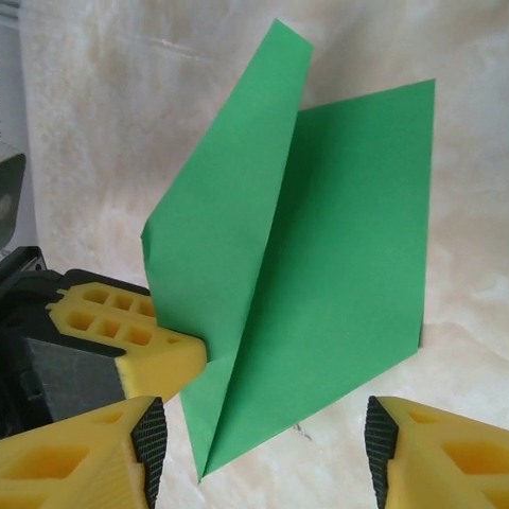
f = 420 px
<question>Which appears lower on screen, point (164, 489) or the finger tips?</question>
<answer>point (164, 489)</answer>
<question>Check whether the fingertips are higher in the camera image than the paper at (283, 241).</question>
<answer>no</answer>
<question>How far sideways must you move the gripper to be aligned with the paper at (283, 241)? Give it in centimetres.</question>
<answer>right: 0.9 cm</answer>
